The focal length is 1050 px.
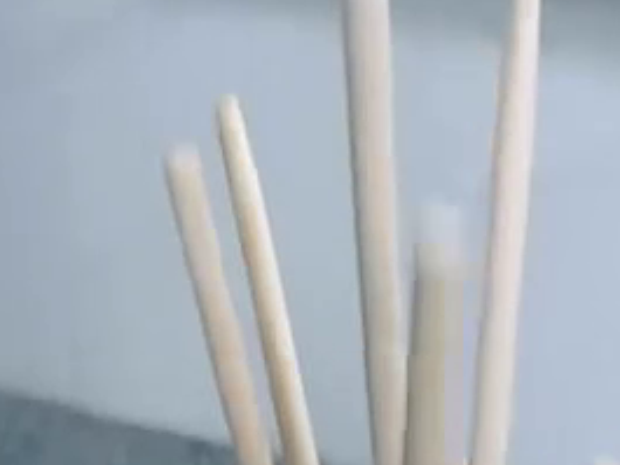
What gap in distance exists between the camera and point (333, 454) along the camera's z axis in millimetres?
511

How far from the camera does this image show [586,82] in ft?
1.321

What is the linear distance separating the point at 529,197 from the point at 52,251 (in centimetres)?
24.2

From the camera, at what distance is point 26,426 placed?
54.1 cm

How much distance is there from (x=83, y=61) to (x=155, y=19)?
0.142ft

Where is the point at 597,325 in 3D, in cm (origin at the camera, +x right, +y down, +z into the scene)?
(12.1, 3.8, 43.3)

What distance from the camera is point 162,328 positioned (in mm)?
528

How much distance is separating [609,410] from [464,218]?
0.105 m

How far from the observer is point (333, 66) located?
44.6 cm

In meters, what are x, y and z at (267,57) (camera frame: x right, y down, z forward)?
(-0.016, -0.072, 0.458)

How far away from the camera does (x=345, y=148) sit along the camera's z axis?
0.456 meters

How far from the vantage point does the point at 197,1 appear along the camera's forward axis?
0.463 meters

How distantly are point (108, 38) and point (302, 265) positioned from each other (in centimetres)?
12.6

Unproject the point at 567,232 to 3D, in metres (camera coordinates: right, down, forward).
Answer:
(0.105, -0.001, 0.425)

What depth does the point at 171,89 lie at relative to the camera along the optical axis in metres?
0.482

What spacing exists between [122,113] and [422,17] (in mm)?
150

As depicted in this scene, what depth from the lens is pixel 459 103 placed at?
0.428 m
